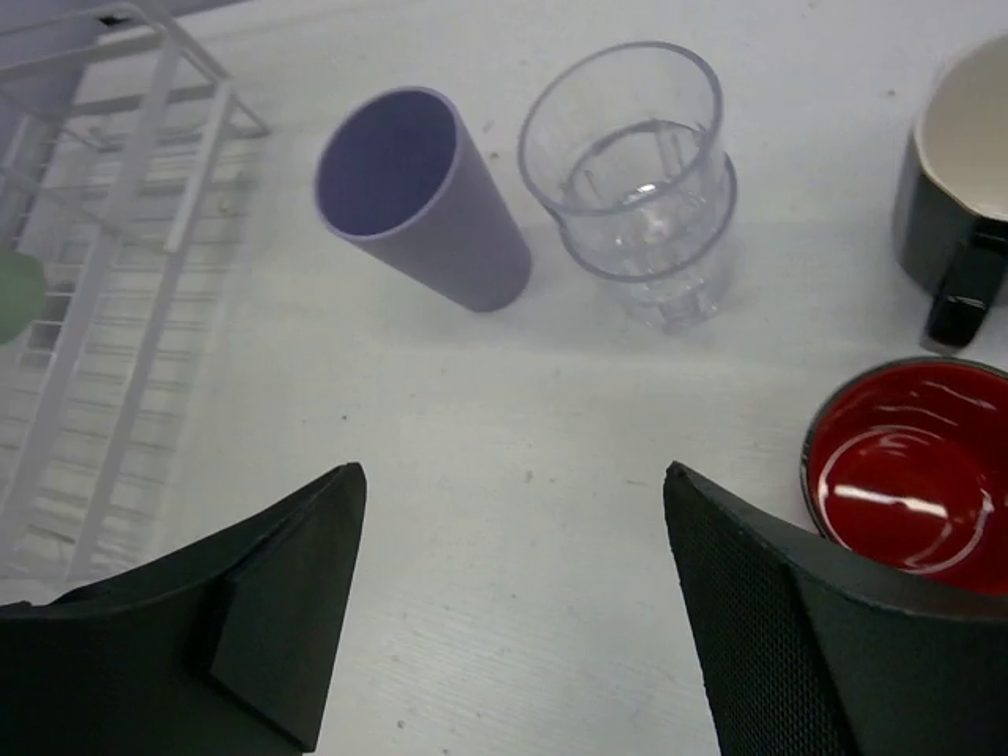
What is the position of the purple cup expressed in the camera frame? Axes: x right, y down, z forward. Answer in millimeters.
(-66, -119, 364)
